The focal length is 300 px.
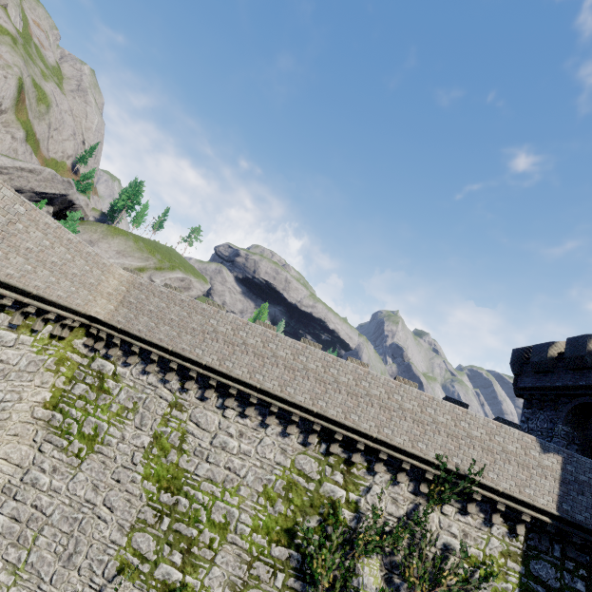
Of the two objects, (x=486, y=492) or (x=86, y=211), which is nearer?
(x=486, y=492)

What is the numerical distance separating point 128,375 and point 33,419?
418cm

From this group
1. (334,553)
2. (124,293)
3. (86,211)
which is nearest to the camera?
(334,553)

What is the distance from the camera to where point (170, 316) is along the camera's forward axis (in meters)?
14.4

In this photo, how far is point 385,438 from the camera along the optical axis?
12899 millimetres

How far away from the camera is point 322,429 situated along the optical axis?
44.0 ft

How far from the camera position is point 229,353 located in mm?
13900

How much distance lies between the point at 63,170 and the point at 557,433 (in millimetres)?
89052

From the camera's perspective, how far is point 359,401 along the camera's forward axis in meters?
13.3

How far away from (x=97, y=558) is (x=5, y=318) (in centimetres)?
989

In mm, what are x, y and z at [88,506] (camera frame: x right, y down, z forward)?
(-8506, 8620, 12401)

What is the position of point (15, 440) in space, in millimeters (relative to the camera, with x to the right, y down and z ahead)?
(-11975, 6173, 12913)

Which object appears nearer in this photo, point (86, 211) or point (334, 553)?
point (334, 553)

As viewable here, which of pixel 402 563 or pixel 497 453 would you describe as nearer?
pixel 402 563

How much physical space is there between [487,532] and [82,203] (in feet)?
200

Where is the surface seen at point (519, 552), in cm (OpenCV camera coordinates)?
(893, 1028, 1214)

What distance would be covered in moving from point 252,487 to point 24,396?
34.2 feet

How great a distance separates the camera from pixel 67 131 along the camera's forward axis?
69.9 m

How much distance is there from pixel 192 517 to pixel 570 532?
1511 centimetres

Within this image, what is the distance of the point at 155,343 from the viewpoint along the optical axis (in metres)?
14.0

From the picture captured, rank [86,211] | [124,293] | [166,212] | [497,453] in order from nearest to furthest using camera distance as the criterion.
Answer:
[497,453] → [124,293] → [86,211] → [166,212]

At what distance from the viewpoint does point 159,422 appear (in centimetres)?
1342

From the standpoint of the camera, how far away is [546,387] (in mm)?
18243
